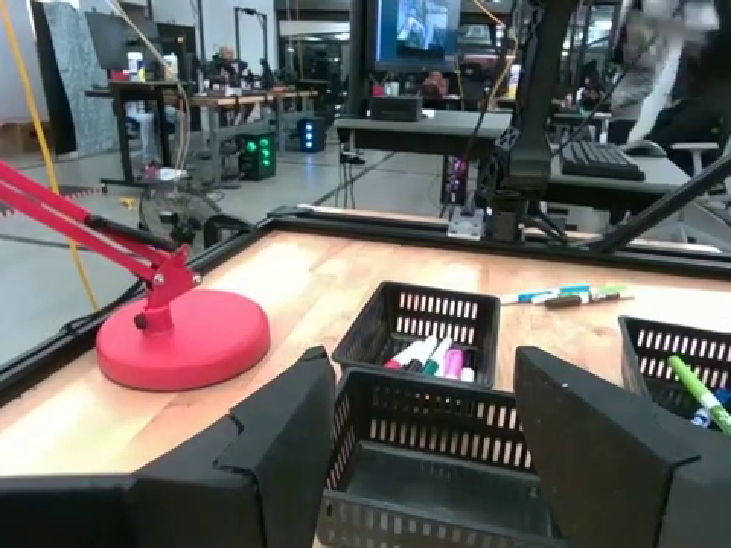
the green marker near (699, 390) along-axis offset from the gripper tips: 23.4 cm.
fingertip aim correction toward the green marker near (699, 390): 24.4 cm to the right; 15.7 cm down.
